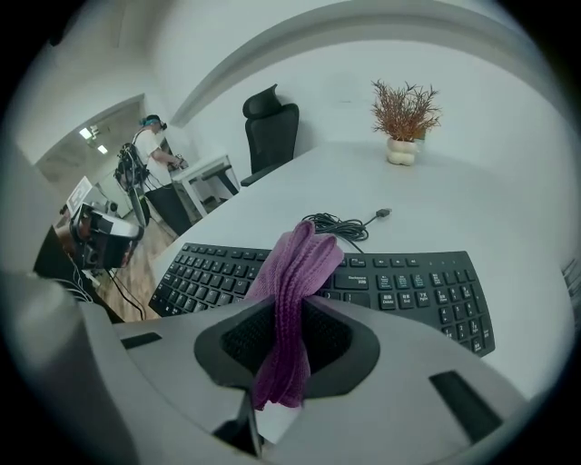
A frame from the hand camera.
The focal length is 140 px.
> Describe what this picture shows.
A gripper holds a purple cloth over a black keyboard on a white desk, with a cable and a potted plant further back and a person standing near a table in the background.
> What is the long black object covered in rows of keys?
It is a computer keyboard.
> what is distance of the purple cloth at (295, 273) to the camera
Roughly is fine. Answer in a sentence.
From where the picture was taken, the purple cloth at (295, 273) is about 10 cm away.
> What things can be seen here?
There is a keyboard, a coiled cable, a purple cloth, a potted plant, a black office chair, a person, and some equipment in the background.
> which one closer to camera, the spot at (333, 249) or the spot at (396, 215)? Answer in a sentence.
Of the two, the spot at (333, 249) and the spot at (396, 215), the one nearest the camera is the spot at (333, 249).
